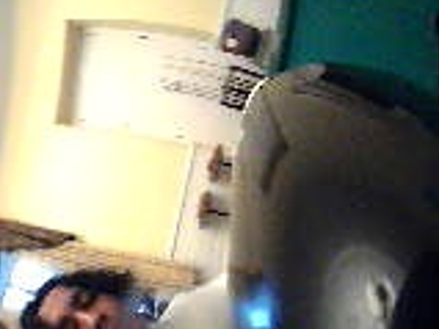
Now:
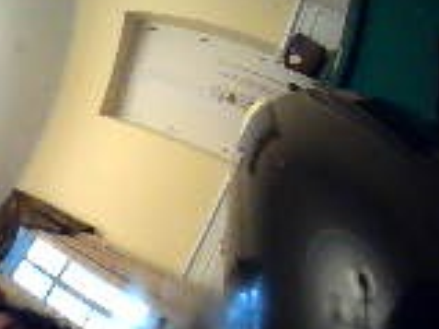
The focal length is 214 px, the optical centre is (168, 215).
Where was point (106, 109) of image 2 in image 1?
[58, 118]
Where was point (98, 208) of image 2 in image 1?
[71, 216]
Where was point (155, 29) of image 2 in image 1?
[96, 33]
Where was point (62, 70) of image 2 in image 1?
[8, 88]
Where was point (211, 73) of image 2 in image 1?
[155, 67]
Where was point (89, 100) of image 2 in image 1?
[41, 113]
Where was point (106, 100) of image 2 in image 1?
[57, 110]
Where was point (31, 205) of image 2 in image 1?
[6, 228]
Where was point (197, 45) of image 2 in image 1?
[138, 43]
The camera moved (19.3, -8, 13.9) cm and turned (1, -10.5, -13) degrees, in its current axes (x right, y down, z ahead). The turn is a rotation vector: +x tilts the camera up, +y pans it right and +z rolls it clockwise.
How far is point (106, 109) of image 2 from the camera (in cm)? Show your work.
Match in image 1: (58, 118)
Lens distortion: too large to triangulate
Depth ≈ 280.7 cm
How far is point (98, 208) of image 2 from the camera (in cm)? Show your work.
Match in image 1: (71, 216)
Lens distortion: too large to triangulate
Depth ≈ 272.1 cm
